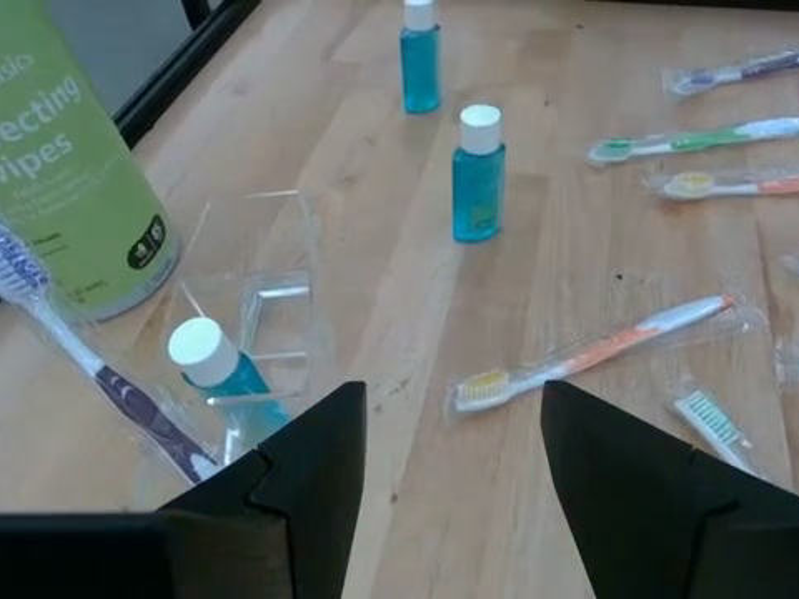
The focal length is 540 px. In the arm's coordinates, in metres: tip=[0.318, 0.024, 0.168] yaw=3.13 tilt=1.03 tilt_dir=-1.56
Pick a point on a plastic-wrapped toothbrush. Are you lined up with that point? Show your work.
Plastic-wrapped toothbrush: pixel (615, 150)
Going straight down, the gripper lands at: (442, 587)
Gap right in the picture: about 0.145 m
Gap up in the picture: about 0.296 m
Picture right, in the arm's axes = (cos(yaw), sin(yaw)) = (cos(3.13), sin(3.13)) = (-1.000, 0.012)
Picture up, in the arm's axes = (-sin(yaw), cos(yaw)) = (-0.012, -1.000)
Move = gap right * picture right + gap up * picture up = 0.145 * (-1.000, 0.012) + 0.296 * (-0.012, -1.000) = (-0.149, -0.294) m
Target = tip + move = (0.318, 0.024) + (-0.149, -0.294) = (0.169, -0.270) m
Length of the move = sqrt((-0.149)^2 + (-0.294)^2) = 0.330 m
Lined up (within 0.02 m)? 0.330 >= 0.02, so no
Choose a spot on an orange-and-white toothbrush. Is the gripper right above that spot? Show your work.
Orange-and-white toothbrush: pixel (688, 185)
Going straight down, the gripper lands at: (442, 587)
Gap right in the picture: about 0.185 m
Gap up in the picture: about 0.251 m
Picture right, in the arm's axes = (cos(yaw), sin(yaw)) = (cos(3.13), sin(3.13)) = (-1.000, 0.012)
Picture up, in the arm's axes = (-sin(yaw), cos(yaw)) = (-0.012, -1.000)
Move = gap right * picture right + gap up * picture up = 0.185 * (-1.000, 0.012) + 0.251 * (-0.012, -1.000) = (-0.188, -0.249) m
Target = tip + move = (0.318, 0.024) + (-0.188, -0.249) = (0.130, -0.225) m
Length of the move = sqrt((-0.188)^2 + (-0.249)^2) = 0.312 m
Lined up (within 0.02 m)? 0.312 >= 0.02, so no
